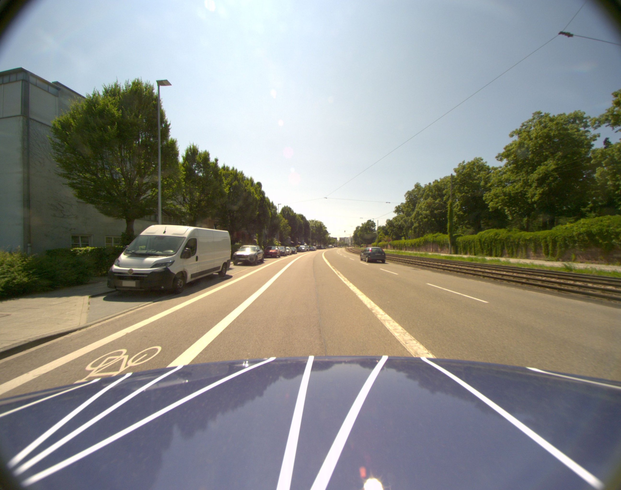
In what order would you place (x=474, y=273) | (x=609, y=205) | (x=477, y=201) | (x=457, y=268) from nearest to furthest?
(x=474, y=273) < (x=457, y=268) < (x=609, y=205) < (x=477, y=201)

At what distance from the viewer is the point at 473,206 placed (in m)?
34.4

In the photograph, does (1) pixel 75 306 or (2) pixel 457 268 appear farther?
(2) pixel 457 268

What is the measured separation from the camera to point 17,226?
11.8m

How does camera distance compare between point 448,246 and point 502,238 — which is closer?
point 502,238

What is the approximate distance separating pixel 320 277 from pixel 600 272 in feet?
44.7

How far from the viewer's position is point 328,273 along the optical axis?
11604 millimetres

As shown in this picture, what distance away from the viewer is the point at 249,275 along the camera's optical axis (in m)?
12.6

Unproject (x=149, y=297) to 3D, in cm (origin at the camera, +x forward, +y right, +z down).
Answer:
(744, -553, 169)

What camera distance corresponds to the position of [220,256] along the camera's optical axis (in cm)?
1100

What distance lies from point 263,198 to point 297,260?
13.8m

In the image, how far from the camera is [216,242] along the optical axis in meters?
10.5

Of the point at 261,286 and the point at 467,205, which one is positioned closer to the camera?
the point at 261,286

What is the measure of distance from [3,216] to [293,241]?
66919 mm

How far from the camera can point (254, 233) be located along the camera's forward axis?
1321 inches

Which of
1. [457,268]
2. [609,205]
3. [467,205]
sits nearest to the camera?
[457,268]

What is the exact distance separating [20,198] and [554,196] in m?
40.1

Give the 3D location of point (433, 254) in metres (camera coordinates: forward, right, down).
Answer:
(26.26, 14.60, 0.85)

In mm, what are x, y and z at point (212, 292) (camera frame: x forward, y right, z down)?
(8302, -3792, 1711)

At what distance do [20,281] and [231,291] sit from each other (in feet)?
19.2

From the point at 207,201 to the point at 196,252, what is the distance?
9.10 metres

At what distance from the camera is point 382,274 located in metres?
10.9

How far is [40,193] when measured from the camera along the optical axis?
40.6ft
